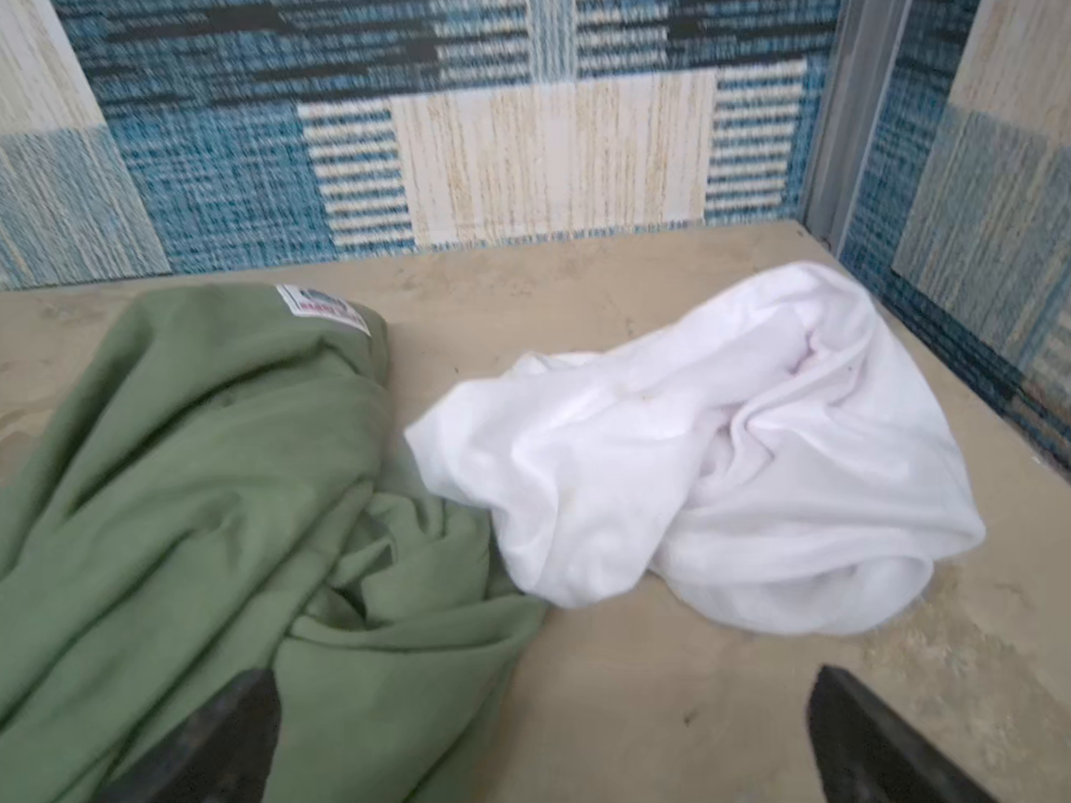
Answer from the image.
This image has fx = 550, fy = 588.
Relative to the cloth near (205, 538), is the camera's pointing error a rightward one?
yes

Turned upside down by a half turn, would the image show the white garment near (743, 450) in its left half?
yes

